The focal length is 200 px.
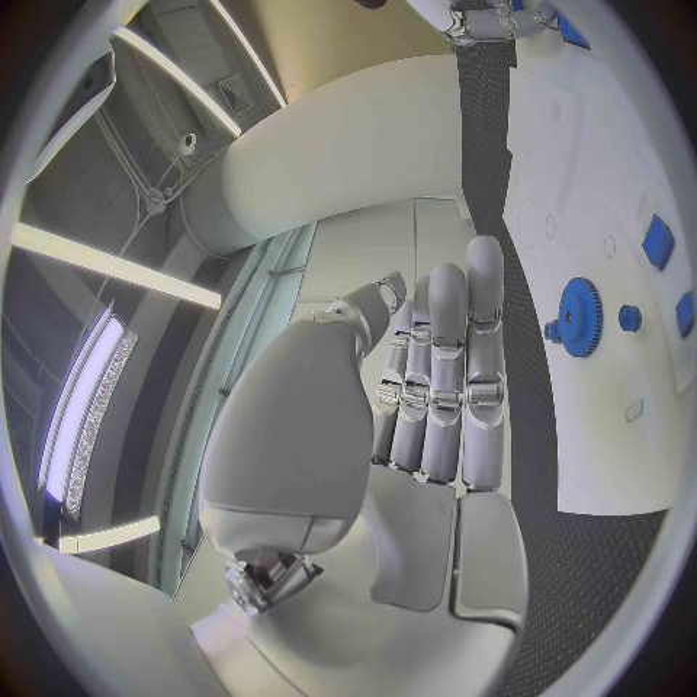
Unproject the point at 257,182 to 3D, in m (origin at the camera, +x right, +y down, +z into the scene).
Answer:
(-0.653, -0.937, 1.095)

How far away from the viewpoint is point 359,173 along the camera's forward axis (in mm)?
991

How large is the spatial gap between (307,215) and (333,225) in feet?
1.353

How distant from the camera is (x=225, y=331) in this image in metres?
1.538

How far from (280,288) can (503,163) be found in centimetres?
198.6

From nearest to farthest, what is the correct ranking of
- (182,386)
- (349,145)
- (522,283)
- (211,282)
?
(522,283)
(349,145)
(182,386)
(211,282)

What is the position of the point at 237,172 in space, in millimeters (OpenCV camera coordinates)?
(-805, -1007, 1039)

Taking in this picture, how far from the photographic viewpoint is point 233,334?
5.306 feet

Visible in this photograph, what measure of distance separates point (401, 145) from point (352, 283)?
740 millimetres

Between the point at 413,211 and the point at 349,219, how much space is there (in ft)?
1.823

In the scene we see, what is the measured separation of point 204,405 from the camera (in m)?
1.301

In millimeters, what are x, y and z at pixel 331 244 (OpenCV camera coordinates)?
(-166, -699, 1536)

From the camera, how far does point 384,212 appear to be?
4.784ft

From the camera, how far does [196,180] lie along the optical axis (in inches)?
44.86

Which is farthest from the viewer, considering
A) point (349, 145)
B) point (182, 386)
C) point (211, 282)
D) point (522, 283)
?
point (211, 282)

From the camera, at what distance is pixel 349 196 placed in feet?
3.685

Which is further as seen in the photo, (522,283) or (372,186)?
(372,186)

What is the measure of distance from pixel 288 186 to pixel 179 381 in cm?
141.6

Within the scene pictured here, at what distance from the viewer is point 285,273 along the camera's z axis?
1.993m

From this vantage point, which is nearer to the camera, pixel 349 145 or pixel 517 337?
pixel 517 337

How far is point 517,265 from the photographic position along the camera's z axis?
25.5 centimetres

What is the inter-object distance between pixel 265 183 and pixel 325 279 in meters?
0.712

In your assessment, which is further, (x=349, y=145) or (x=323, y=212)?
(x=323, y=212)
